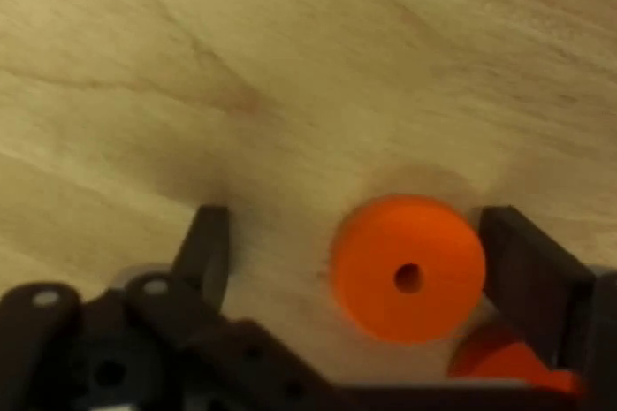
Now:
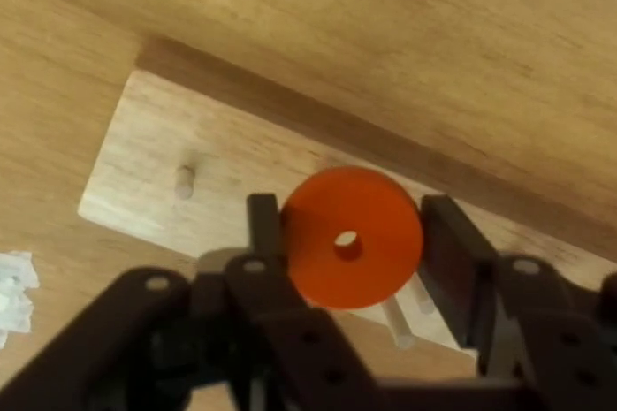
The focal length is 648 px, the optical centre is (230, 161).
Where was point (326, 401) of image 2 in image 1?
on the gripper
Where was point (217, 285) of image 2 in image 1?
on the gripper
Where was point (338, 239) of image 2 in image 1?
moved
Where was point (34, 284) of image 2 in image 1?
out of view
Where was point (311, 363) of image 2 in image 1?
on the gripper
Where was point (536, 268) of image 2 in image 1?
on the gripper
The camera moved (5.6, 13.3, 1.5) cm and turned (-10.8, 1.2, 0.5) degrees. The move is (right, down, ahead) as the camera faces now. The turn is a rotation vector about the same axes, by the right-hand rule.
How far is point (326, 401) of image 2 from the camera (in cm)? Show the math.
Same point in image 1: it moves with the camera, so can't triangulate
Depth ≈ 8.2 cm
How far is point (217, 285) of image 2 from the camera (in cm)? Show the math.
Same point in image 1: it moves with the camera, so can't triangulate
Depth ≈ 12.7 cm
